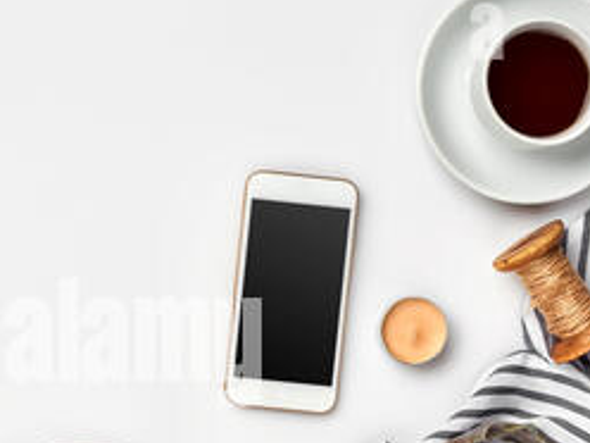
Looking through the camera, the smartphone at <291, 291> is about 96.5 centimetres away.
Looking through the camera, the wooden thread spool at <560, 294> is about 92.5 centimetres away.
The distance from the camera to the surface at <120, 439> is 97.1 centimetres.
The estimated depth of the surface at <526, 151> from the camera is 94.7 centimetres.
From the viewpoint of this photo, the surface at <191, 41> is 96.8 centimetres away.
